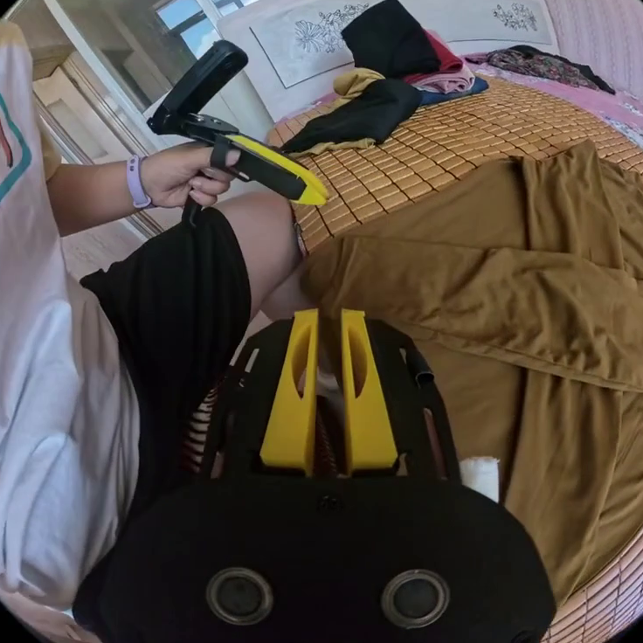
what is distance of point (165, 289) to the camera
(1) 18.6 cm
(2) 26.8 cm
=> (2)
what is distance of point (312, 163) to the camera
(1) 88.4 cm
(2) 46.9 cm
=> (2)
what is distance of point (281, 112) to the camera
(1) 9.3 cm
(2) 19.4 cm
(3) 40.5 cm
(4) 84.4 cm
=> (4)
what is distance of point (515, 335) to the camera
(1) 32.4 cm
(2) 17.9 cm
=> (2)
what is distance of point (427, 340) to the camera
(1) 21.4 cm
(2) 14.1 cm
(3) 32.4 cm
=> (1)
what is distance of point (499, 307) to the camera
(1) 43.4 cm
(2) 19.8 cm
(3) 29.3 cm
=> (2)
